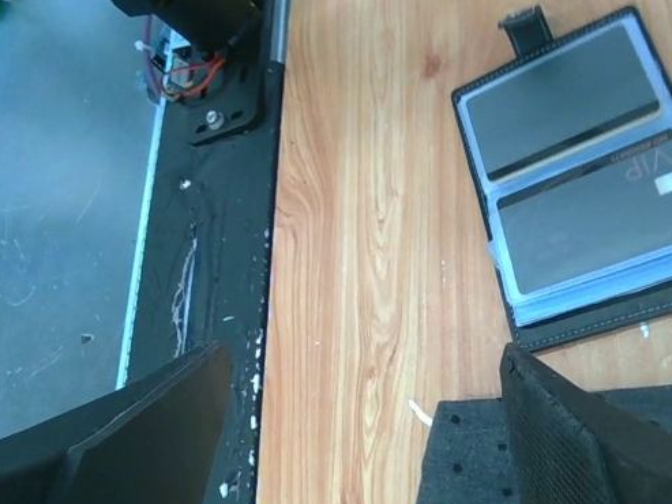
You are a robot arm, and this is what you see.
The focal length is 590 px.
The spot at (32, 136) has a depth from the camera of 61.8 cm.
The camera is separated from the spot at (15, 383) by 49.2 cm.
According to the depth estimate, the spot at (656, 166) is 24.6 cm from the camera.
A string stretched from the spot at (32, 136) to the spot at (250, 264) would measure 36.0 cm.
